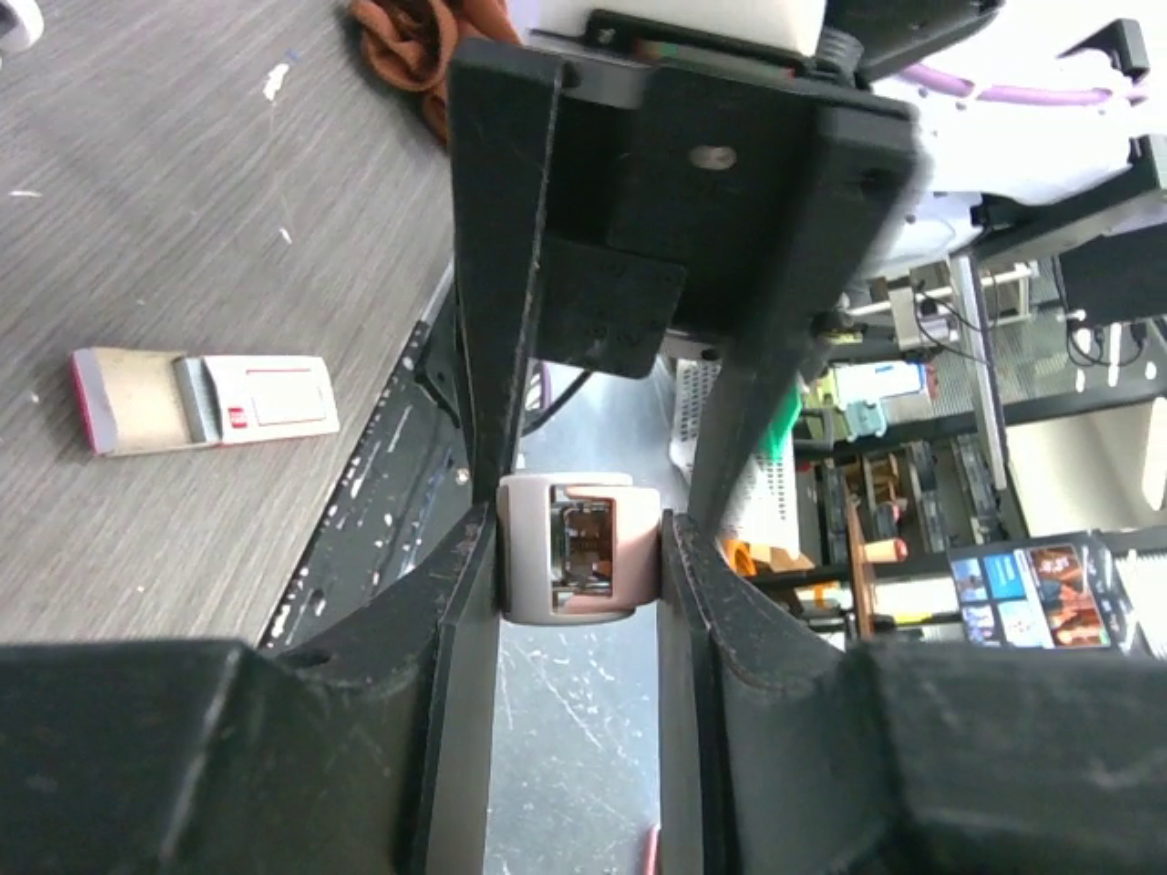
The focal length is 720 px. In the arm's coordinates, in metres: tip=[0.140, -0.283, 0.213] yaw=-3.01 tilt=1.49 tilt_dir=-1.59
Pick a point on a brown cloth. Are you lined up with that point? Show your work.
Brown cloth: pixel (411, 37)
Spot straight below the gripper: (36, 632)
Error right in the picture ~ 0.070 m
Error up in the picture ~ 0.408 m
Picture right, in the arm's axes = (cos(yaw), sin(yaw)) = (cos(-3.01), sin(-3.01)) = (-0.991, -0.131)
Picture up, in the arm's axes = (-sin(yaw), cos(yaw)) = (0.131, -0.991)
Move = error right * picture right + error up * picture up = 0.070 * (-0.991, -0.131) + 0.408 * (0.131, -0.991) = (-0.016, -0.413) m
Goal = tip + move = (0.140, -0.283) + (-0.016, -0.413) = (0.124, -0.696) m
Length of the move = sqrt((-0.016)**2 + (-0.413)**2) = 0.413 m
Lined up (within 0.02 m)? 0.413 >= 0.02, so no
